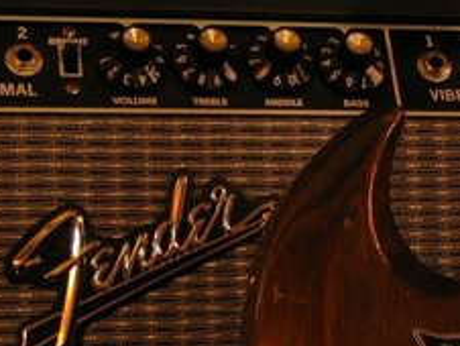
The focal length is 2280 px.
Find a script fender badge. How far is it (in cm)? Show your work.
Position in the image: (123, 259)
Edges: (21, 326), (273, 200)
Size in the image = sqrt((273 - 21)^2 + (326 - 200)^2) = 282 px
True size ≈ 12.5 cm
Distance = focal length * true size / size in the image = 2280 * 12.5 / 282 = 101.1 cm
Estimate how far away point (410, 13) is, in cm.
106.4
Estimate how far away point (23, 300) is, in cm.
100.2
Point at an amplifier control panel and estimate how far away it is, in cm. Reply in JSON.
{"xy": [220, 64], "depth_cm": 104.3}
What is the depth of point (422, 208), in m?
1.050
